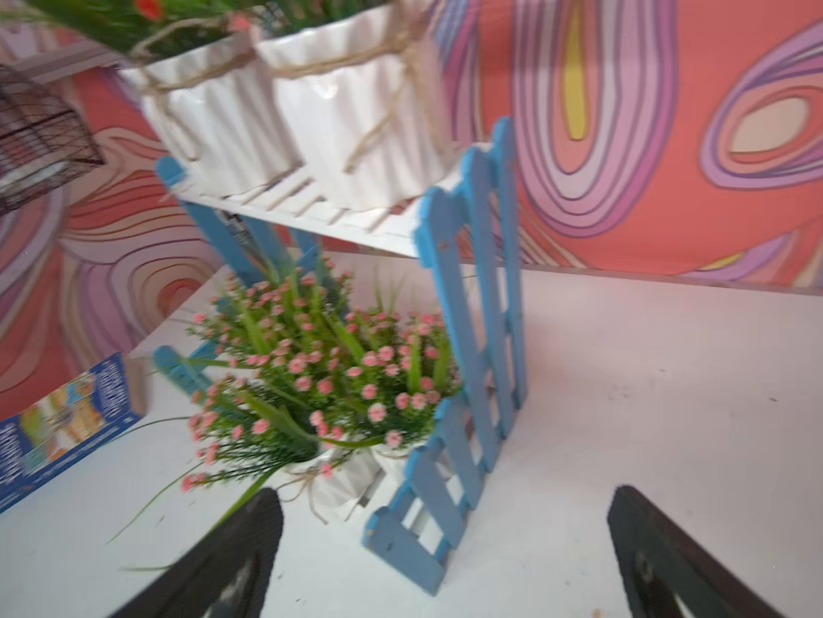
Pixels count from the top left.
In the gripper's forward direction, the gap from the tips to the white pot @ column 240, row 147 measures 20.3 centimetres.
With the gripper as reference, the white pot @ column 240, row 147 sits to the left.
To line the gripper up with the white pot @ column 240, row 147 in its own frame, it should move 15.0 centimetres left and 7.4 centimetres up.
